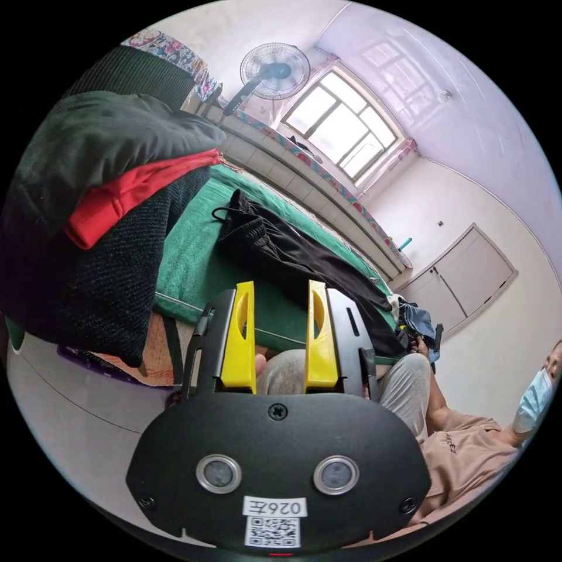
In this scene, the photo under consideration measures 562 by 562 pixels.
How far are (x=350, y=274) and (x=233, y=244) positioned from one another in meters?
0.658

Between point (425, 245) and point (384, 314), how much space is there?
2.749m

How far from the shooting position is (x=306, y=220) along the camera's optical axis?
88.5 centimetres

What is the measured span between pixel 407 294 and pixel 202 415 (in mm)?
3353

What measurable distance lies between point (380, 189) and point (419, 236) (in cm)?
178.9

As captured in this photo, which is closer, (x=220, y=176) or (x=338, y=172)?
(x=220, y=176)

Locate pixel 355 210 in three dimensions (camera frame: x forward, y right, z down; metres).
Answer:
(1.818, 0.908, -0.947)

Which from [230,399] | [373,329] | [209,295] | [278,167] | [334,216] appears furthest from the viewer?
[334,216]

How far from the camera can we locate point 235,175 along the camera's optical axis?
0.687m

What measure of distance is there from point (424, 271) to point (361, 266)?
7.606ft

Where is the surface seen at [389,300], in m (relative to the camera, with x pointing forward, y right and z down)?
(1.027, 0.757, 0.100)

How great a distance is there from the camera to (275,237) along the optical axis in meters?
0.479

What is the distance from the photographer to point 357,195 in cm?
348.8

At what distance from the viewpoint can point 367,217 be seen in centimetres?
188.4

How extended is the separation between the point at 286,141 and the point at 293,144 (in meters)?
0.073

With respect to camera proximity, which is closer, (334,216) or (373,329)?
(373,329)

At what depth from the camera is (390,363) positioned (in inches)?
21.46

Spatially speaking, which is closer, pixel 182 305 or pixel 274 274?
pixel 182 305

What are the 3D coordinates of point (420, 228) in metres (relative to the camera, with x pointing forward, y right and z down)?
(2.494, 2.756, -1.156)

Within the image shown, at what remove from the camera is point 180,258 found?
27.0cm

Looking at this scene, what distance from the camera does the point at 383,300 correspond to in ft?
3.224

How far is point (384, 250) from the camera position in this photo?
7.601 feet

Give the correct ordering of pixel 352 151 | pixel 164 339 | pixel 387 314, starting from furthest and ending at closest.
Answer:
pixel 352 151 → pixel 387 314 → pixel 164 339
